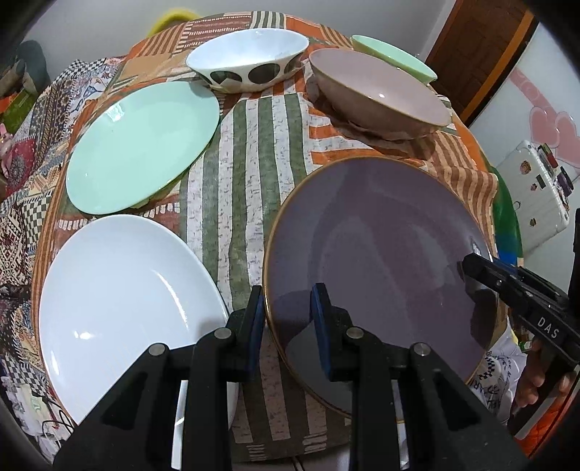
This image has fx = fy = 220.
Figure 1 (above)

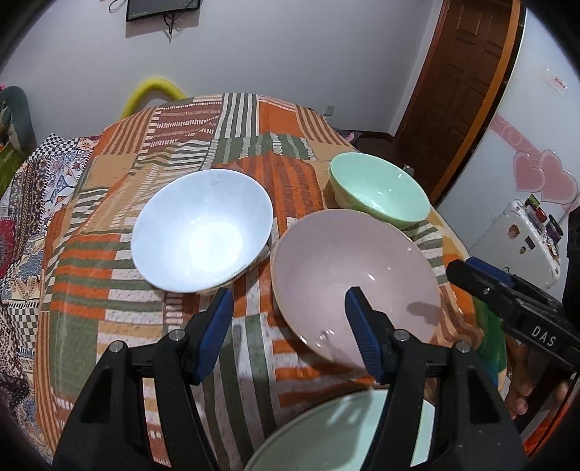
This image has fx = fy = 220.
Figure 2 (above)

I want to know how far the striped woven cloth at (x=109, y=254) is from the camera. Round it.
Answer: 20 cm
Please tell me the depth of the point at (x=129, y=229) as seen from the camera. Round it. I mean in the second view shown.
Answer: 22 cm
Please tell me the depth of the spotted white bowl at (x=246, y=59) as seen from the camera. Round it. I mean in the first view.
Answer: 23 cm
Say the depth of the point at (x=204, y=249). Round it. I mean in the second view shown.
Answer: 23 cm
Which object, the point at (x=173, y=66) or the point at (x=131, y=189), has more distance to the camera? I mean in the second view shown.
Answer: The point at (x=173, y=66)
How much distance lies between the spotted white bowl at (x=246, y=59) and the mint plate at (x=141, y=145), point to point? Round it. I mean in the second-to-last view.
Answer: 18 cm
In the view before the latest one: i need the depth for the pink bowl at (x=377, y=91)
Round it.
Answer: 21 cm
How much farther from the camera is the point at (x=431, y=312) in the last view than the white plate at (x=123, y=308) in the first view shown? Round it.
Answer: 4 cm
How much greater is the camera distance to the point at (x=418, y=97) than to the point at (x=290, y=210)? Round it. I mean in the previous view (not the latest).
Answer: 6 cm
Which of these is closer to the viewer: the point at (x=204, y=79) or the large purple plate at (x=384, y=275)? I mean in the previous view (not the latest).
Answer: The large purple plate at (x=384, y=275)
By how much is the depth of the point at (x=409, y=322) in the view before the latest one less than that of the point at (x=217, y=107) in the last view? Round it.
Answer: 38 cm
